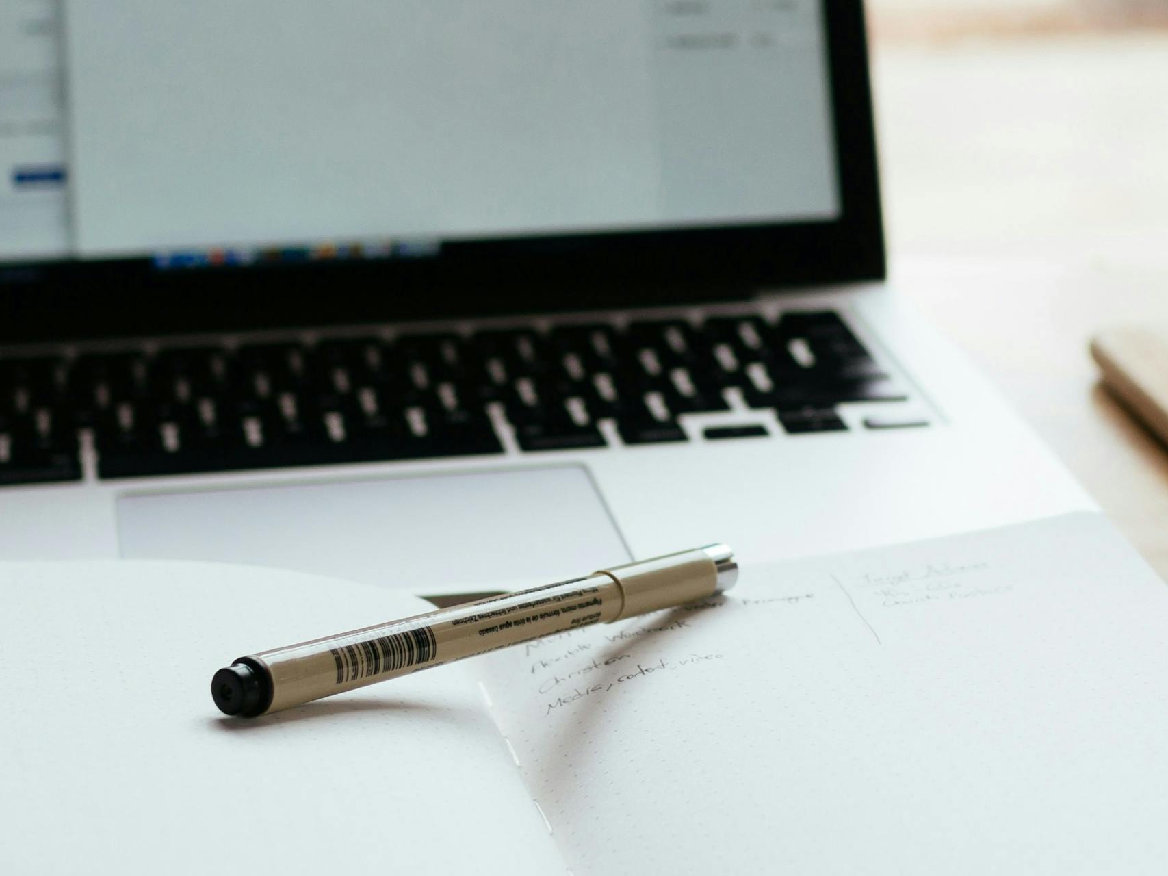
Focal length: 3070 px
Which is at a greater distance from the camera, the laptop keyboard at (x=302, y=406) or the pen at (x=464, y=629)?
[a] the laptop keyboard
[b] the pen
[a] the laptop keyboard
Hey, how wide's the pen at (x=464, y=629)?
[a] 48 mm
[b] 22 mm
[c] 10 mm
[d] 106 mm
[c] 10 mm
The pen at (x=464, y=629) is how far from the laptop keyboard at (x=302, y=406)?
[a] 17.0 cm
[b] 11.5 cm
[a] 17.0 cm
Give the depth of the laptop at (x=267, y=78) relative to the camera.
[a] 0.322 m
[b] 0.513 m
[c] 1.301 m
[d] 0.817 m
[d] 0.817 m
